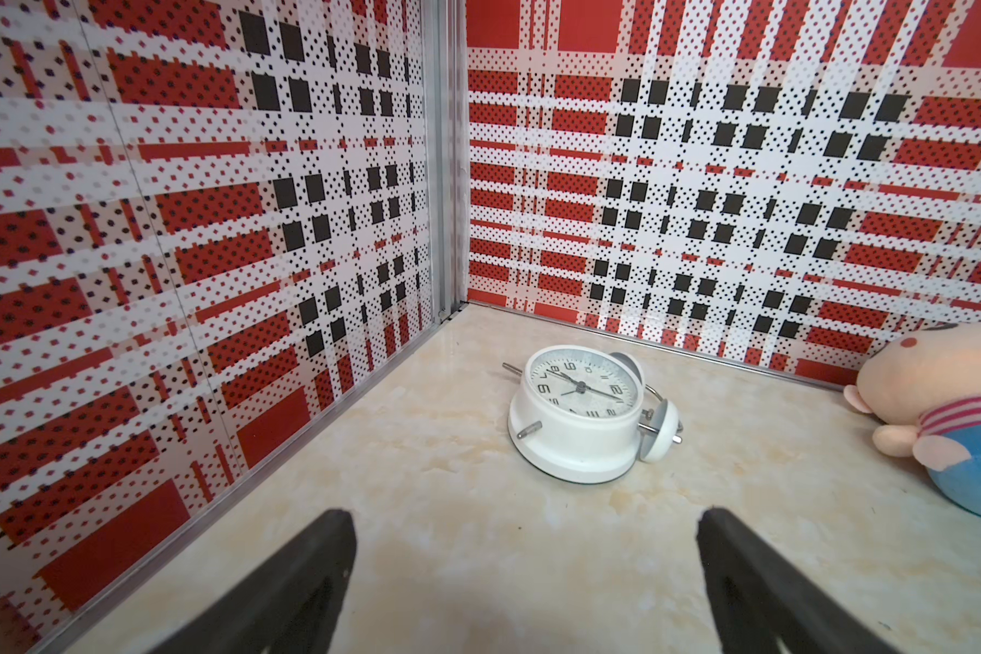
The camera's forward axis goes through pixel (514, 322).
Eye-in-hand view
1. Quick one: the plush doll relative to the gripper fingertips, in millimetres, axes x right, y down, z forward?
(358, -2, 211)
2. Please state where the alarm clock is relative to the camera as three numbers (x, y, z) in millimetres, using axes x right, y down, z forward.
(42, 74, 265)
